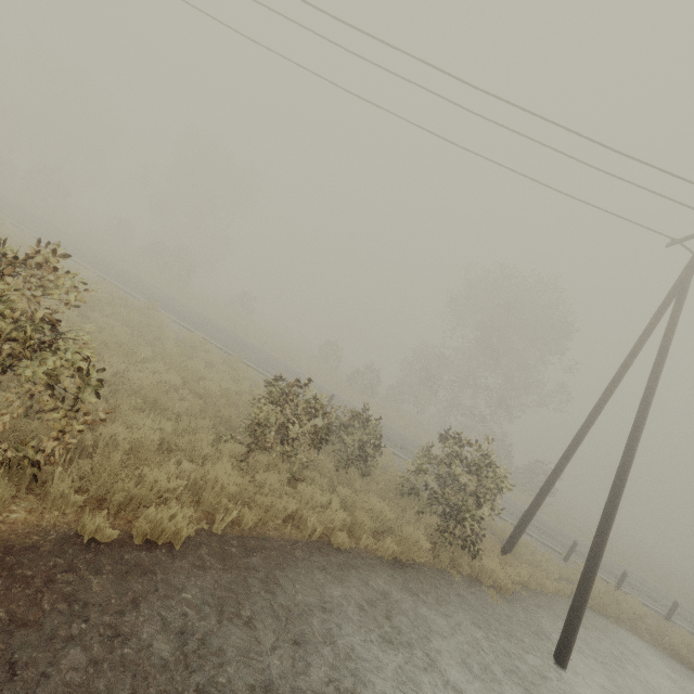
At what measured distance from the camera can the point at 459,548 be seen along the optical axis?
948 cm

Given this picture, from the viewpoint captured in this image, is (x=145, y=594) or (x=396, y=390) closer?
(x=145, y=594)

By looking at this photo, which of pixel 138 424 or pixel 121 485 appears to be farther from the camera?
pixel 138 424

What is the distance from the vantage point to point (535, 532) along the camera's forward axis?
16844 millimetres

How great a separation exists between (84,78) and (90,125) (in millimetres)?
5411

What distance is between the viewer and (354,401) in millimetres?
25906

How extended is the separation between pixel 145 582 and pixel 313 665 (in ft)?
7.41

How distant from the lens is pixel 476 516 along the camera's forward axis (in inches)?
337

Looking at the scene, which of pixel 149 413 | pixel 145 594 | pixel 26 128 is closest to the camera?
pixel 145 594

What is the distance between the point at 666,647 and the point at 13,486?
64.8 ft

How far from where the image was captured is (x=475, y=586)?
28.5 ft

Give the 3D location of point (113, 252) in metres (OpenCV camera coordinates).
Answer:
(-17.67, -7.17, 26.23)

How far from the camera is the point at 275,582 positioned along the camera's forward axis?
16.7 feet

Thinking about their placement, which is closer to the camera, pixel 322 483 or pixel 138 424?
pixel 138 424

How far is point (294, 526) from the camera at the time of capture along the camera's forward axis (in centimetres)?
666

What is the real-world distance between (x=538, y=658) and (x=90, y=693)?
8382 mm

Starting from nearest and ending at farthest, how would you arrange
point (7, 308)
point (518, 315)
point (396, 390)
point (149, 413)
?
1. point (7, 308)
2. point (149, 413)
3. point (518, 315)
4. point (396, 390)

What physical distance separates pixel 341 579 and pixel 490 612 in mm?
4382

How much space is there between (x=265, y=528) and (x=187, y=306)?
18.9 meters

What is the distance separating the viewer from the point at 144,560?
13.9ft

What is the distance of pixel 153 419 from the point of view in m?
6.87

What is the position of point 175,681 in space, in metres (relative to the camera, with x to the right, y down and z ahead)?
(-1.62, 3.16, 3.28)
